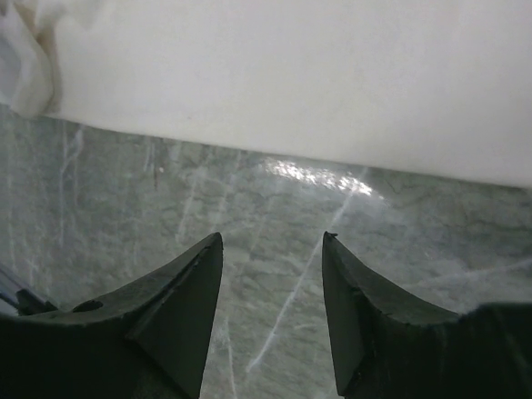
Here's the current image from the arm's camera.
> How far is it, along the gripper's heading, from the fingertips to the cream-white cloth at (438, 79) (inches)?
Still 2.1 inches.
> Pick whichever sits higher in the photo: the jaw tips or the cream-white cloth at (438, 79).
In the photo, the cream-white cloth at (438, 79) appears higher than the jaw tips.
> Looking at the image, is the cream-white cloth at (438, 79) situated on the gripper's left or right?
From what I can see, right.
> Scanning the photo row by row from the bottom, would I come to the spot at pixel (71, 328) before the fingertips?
Yes.
